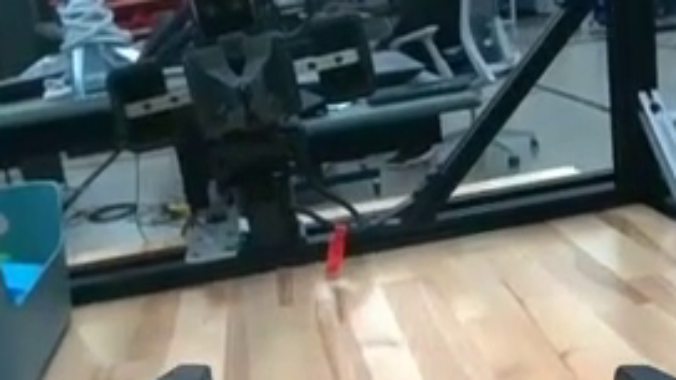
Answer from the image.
**Tell which is farther away: point (393, 232) or point (301, 93).
A: point (301, 93) B: point (393, 232)**
B: point (393, 232)

**Please report the distance between the lens and point (438, 227).
A: 17.0 centimeters B: 36.5 centimeters C: 78.4 centimeters**
C: 78.4 centimeters

**Need to know if point (252, 361) is further from the camera than point (195, 234).
A: Yes B: No**
B: No

